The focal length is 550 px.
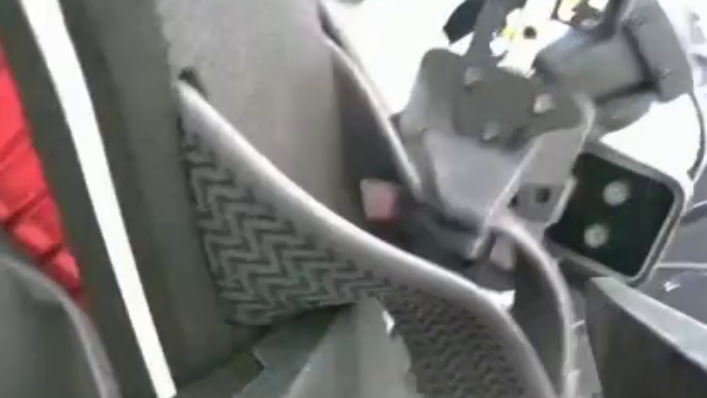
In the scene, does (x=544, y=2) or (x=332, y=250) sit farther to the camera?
(x=544, y=2)

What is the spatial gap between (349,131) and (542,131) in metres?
0.06

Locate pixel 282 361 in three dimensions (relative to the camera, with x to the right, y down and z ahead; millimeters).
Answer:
(-9, 21, 72)

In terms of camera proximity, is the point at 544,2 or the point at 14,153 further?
the point at 14,153

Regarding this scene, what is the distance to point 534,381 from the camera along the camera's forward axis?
0.10m

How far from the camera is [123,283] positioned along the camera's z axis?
0.309ft

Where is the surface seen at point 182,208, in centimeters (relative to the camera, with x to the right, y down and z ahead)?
(-2.7, 0.2, 9.3)

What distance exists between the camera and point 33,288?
14.62 inches

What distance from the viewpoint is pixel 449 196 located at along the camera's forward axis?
0.445ft

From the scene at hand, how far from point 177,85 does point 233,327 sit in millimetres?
42

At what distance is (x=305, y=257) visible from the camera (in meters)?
0.09

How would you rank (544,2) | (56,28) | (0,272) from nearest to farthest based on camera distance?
(56,28), (544,2), (0,272)

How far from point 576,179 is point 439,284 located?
13.8cm

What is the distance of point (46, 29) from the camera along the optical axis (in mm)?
82

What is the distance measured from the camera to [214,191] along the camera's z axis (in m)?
0.09

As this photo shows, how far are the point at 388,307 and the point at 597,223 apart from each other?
0.14 m

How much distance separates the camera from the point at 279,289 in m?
0.10

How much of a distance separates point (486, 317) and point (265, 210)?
0.137 feet

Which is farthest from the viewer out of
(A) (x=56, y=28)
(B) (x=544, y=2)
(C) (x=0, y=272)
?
(C) (x=0, y=272)

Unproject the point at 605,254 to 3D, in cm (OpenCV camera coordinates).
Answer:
(9.9, 2.2, 20.4)

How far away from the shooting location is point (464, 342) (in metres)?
0.10

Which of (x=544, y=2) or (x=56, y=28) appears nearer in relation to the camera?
(x=56, y=28)
